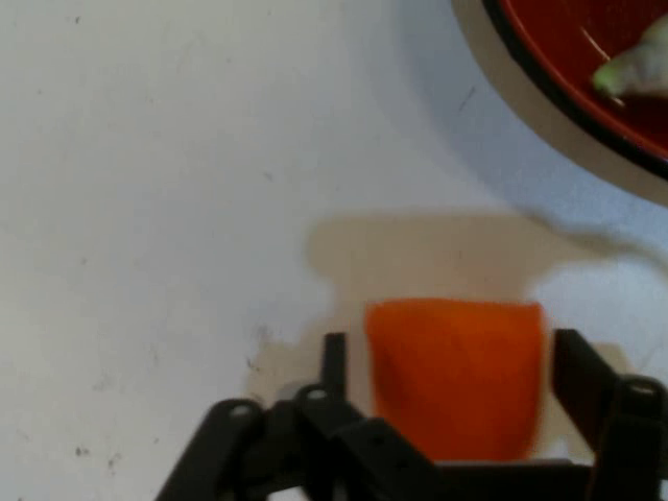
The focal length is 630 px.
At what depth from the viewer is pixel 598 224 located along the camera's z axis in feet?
0.767

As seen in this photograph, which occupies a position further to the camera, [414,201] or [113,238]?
[113,238]

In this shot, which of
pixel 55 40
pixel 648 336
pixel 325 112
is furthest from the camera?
pixel 55 40

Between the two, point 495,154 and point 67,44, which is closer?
point 495,154

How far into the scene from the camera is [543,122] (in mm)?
238

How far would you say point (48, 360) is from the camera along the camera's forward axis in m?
0.284

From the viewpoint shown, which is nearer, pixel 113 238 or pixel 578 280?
pixel 578 280

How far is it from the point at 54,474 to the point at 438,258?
0.638ft

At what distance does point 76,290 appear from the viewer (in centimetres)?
28.0

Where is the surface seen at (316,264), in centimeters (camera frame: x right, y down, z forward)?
(-0.7, 0.6, 25.7)

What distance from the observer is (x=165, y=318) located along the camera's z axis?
27.1cm

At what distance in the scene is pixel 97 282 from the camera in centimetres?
27.8

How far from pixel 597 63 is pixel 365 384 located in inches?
5.84

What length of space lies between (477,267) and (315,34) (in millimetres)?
114

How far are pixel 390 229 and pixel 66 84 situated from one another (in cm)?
15.8

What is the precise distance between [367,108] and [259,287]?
8.6 cm

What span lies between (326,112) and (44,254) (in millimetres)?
141

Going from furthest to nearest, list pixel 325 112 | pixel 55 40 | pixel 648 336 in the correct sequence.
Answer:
1. pixel 55 40
2. pixel 325 112
3. pixel 648 336

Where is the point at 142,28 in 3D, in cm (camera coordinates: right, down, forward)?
(-8.3, -9.5, 27.4)

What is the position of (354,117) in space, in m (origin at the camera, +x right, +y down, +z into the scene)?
(0.008, -0.053, 0.253)

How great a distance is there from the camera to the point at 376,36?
0.252 metres

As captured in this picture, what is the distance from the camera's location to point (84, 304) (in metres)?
0.279

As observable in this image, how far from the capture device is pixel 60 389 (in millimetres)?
282
